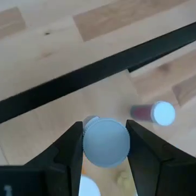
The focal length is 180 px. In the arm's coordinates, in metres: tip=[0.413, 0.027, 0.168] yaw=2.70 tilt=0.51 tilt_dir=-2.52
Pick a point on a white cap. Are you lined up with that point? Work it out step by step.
White cap: pixel (155, 112)
Going straight down, the gripper lands at: (101, 128)
Gap right in the picture ~ 0.087 m
Gap up in the picture ~ 0.010 m
Picture right, in the arm's axes = (cos(yaw), sin(yaw)) = (cos(2.70), sin(2.70)) = (-0.904, 0.427)
Picture up, in the arm's axes = (-sin(yaw), cos(yaw)) = (-0.427, -0.904)
Move = gap right * picture right + gap up * picture up = 0.087 * (-0.904, 0.427) + 0.010 * (-0.427, -0.904) = (-0.083, 0.028) m
New position = tip + move = (0.413, 0.027) + (-0.083, 0.028) = (0.330, 0.055) m
Distance to move = sqrt((-0.083)**2 + 0.028**2) = 0.088 m
Lined up (within 0.02 m)? 0.088 >= 0.02, so no
